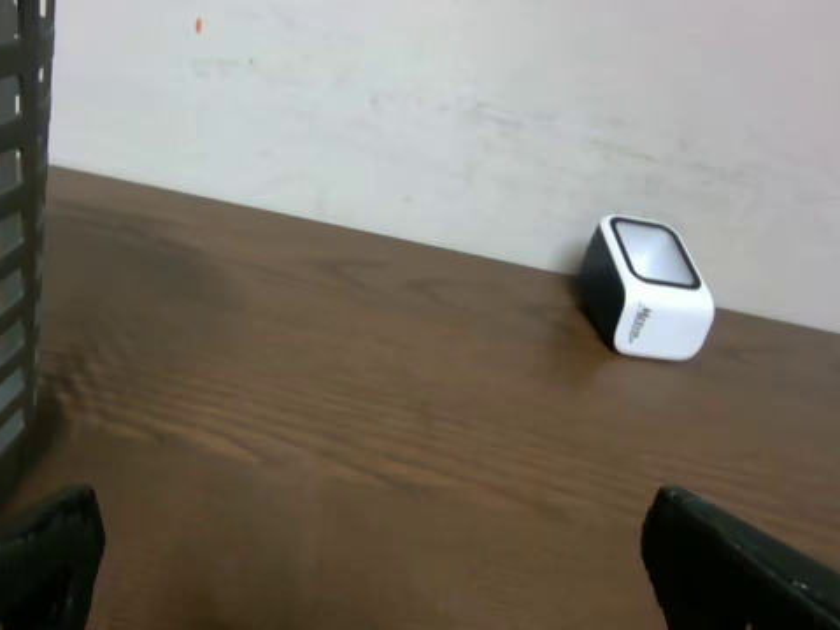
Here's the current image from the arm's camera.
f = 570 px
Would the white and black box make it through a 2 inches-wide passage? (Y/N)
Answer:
N
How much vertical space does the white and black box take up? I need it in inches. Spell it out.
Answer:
Three inches
